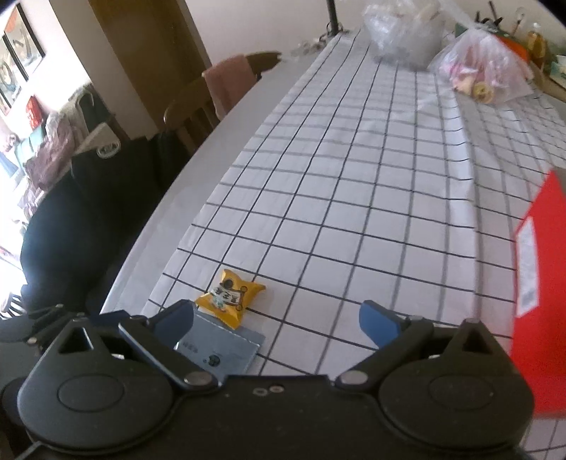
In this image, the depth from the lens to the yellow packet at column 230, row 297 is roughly 24.2 cm.
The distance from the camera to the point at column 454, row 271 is 21.9 cm.
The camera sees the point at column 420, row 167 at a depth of 30.1 cm.
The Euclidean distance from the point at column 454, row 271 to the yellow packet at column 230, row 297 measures 22.3 cm.
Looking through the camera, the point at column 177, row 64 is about 185.6 cm away.
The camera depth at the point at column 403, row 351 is 6.5 cm.
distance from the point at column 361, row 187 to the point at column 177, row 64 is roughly 239.0 cm
